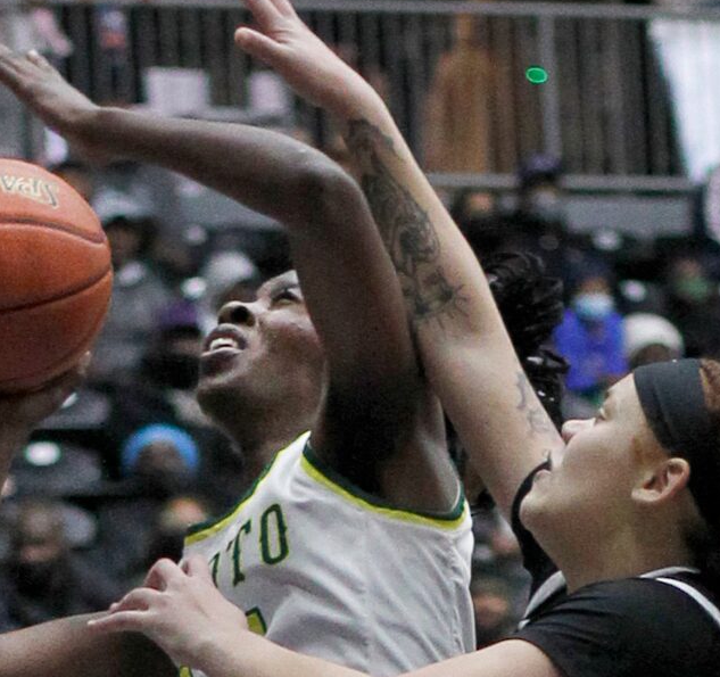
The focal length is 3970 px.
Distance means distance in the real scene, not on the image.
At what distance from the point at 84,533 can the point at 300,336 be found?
9.12 meters

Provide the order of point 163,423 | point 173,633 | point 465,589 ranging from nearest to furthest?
1. point 173,633
2. point 465,589
3. point 163,423

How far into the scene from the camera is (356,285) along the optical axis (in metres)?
5.83

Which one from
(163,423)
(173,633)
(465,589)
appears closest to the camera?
(173,633)

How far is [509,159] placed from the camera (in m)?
20.8

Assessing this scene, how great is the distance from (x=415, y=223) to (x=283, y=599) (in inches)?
26.7

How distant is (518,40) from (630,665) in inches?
634

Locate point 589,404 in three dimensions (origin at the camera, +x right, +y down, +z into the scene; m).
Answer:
(0.98, 0.28, 16.92)

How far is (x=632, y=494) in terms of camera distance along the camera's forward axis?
530cm

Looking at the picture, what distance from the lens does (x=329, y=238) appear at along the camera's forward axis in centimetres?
579

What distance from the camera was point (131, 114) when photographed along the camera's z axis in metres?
5.79

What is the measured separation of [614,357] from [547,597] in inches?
458

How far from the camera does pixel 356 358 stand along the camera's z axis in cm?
587

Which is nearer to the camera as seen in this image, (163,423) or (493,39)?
(163,423)

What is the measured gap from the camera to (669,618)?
5096 millimetres

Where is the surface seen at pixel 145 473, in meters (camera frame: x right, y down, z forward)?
(-0.85, 0.53, 15.65)

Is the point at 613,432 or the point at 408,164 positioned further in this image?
the point at 408,164

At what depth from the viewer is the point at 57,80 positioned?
6.05m

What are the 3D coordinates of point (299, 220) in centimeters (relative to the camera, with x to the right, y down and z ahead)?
(-9, -17, 577)

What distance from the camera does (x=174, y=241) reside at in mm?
17852

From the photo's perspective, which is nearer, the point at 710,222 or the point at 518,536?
the point at 518,536

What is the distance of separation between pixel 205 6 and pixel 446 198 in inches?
63.5

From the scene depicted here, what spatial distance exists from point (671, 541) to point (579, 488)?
14cm
